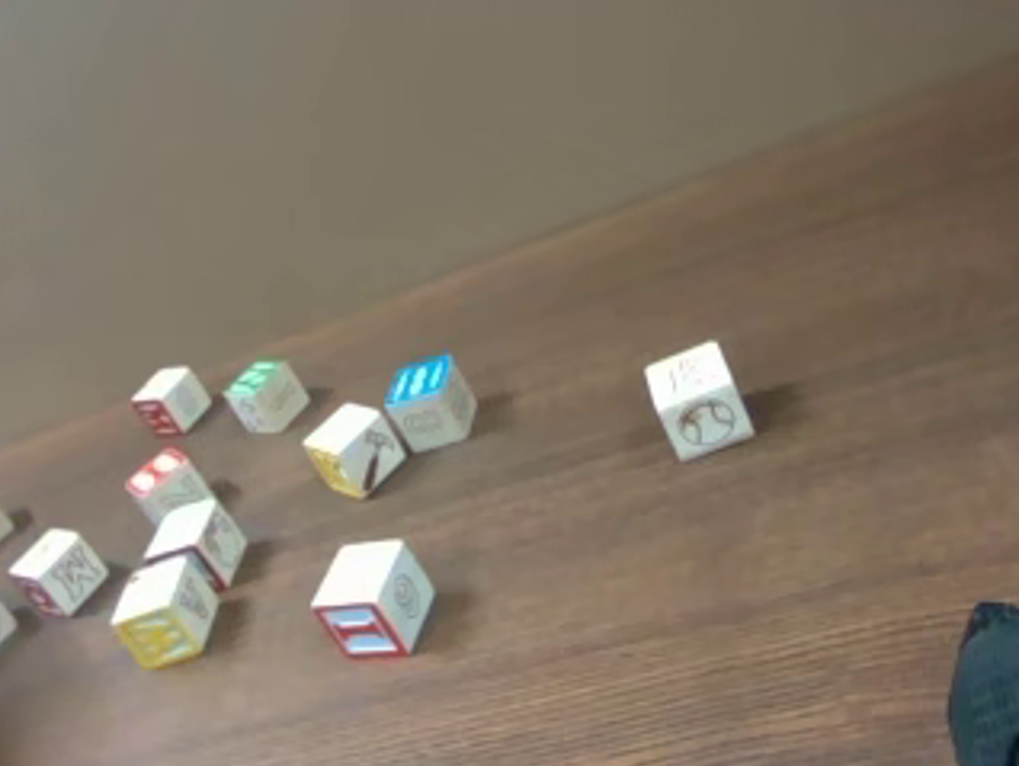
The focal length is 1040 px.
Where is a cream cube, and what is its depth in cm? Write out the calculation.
Location: (373, 604)
Endpoints: (348, 655), (402, 546)
Apparent span = √((402 − 348)² + (655 − 546)²) = 122 px
Actual span ≈ 4.5 cm
Distance = focal length × actual span / apparent span = 1040 × 4.5 / 122 = 38.4 cm
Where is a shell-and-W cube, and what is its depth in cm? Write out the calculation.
Location: (430, 402)
Endpoints: (411, 367), (450, 444)
Apparent span = √((450 − 411)² + (444 − 367)²) = 86 px
Actual span ≈ 4.0 cm
Distance = focal length × actual span / apparent span = 1040 × 4.0 / 86 = 48.4 cm
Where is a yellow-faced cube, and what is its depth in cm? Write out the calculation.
Location: (165, 610)
Endpoints: (114, 627), (215, 598)
Apparent span = √((215 − 114)² + (627 − 598)²) = 105 px
Actual span ≈ 4.2 cm
Distance = focal length × actual span / apparent span = 1040 × 4.2 / 105 = 41.6 cm
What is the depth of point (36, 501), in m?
0.65
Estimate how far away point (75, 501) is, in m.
0.62
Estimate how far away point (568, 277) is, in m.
0.57
